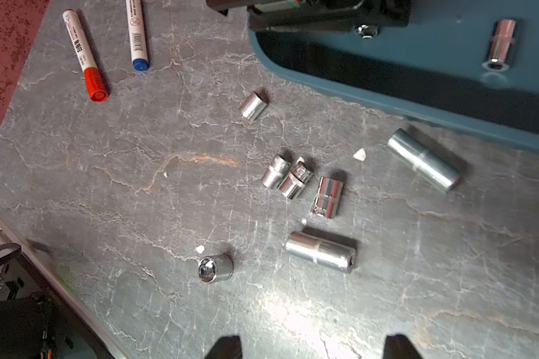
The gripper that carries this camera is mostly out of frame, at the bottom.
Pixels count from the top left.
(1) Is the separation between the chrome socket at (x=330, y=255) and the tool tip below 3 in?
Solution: No.
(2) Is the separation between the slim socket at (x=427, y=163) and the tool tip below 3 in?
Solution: No.
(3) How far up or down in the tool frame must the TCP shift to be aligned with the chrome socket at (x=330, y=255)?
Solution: Down by 2.5 in.
